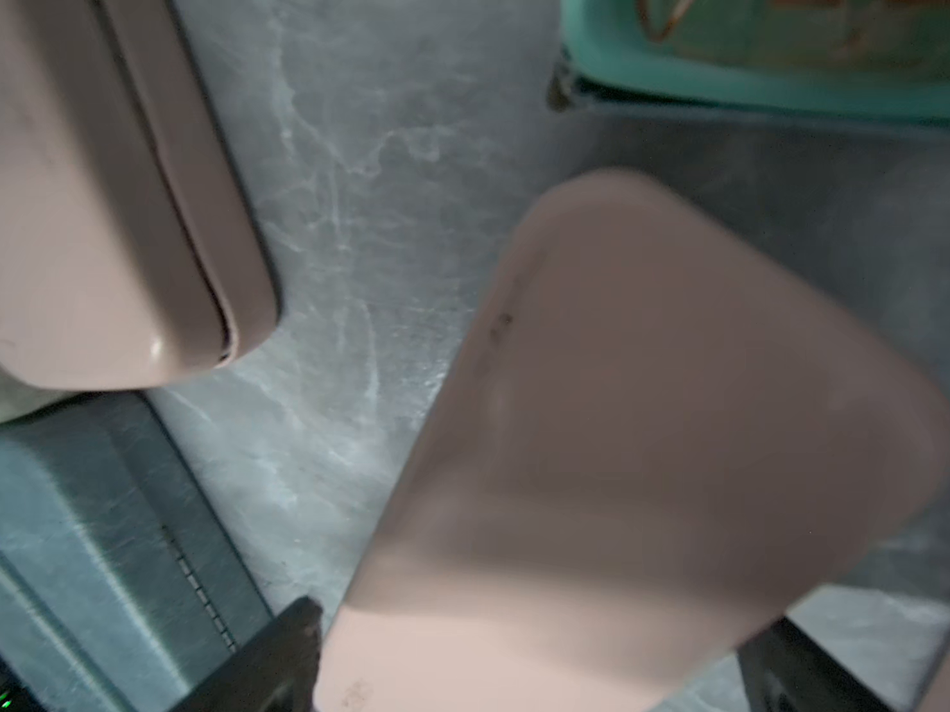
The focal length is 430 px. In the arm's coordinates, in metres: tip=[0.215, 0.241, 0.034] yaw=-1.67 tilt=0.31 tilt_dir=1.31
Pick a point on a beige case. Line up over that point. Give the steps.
Beige case: at (59, 185)
Where the gripper would land: (513, 622)
Error right in the image ≈ -0.086 m
Error up in the image ≈ 0.082 m
Image right, in the arm's axes = (cos(yaw), sin(yaw)) = (cos(-1.67), sin(-1.67)) = (-0.099, -0.995)
Image up, in the arm's axes = (-sin(yaw), cos(yaw)) = (0.995, -0.099)
Move = error right × image right + error up × image up = -0.086 × (-0.099, -0.995) + 0.082 × (0.995, -0.099) = (0.090, 0.077) m
Goal = tip + move = (0.215, 0.241) + (0.090, 0.077) = (0.305, 0.318) m
Distance to move = √(0.090² + 0.077²) = 0.118 m
Lined up before the move (within 0.02 m)? 0.118 ≥ 0.02, so no
